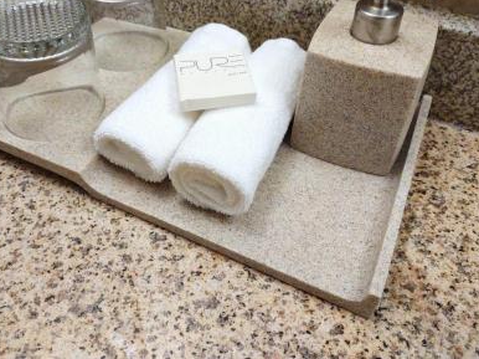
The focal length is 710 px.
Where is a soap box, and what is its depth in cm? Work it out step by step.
Position in the image: (214, 80)
Opposite edges: (176, 78), (252, 82)
Apparent span = √((252 - 176)² + (82 - 78)²) = 76 px
Real span ≈ 4.9 cm
Depth = focal length · real span / apparent span = 710 · 4.9 / 76 = 45.8 cm
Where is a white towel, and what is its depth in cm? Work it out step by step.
Position in the image: (241, 136)
Opposite edges: (196, 204), (298, 46)
Apparent span = √((298 - 196)² + (204 - 46)²) = 188 px
Real span ≈ 11.5 cm
Depth = focal length · real span / apparent span = 710 · 11.5 / 188 = 43.4 cm
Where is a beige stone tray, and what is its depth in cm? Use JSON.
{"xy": [281, 220], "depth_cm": 44.6}
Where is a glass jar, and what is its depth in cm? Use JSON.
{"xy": [41, 63], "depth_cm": 48.7}
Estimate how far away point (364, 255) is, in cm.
42.6
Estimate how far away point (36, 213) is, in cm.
46.7
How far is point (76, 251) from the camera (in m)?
0.443
